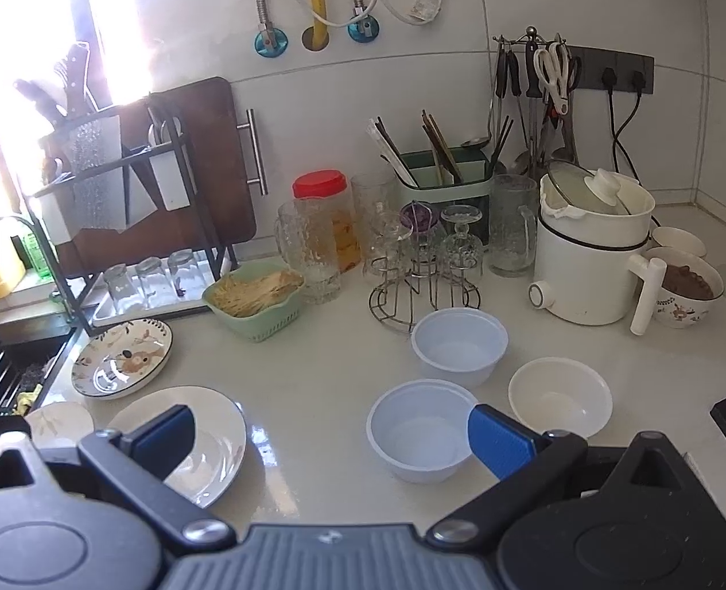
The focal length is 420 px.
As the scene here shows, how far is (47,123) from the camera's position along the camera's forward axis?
49.0 cm

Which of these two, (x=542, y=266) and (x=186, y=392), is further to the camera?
(x=542, y=266)

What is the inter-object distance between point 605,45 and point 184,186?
2.754 feet

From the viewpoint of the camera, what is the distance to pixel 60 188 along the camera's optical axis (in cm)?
52.1

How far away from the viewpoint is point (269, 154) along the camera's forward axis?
0.709 meters

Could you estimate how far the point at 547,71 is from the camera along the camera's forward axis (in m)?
0.560

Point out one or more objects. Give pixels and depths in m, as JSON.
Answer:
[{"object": "rose plate", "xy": [205, 446], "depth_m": 0.441}]

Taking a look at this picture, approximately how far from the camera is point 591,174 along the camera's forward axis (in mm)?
546

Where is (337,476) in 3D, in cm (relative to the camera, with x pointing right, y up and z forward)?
(-2.5, -18.6, 40.8)

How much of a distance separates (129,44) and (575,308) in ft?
2.747

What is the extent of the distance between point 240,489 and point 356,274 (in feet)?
1.406

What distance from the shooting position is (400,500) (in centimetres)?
37.7

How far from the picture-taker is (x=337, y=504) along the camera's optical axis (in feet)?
1.242

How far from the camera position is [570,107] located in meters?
0.640

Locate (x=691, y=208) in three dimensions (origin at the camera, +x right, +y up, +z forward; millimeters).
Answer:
(862, 229, 847)

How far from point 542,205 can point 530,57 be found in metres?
0.262

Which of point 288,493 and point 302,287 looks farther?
point 302,287

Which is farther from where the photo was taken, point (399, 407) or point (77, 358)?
point (77, 358)
